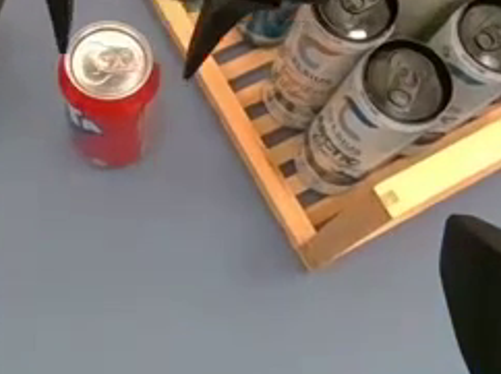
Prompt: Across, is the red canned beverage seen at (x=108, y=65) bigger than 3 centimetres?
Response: yes

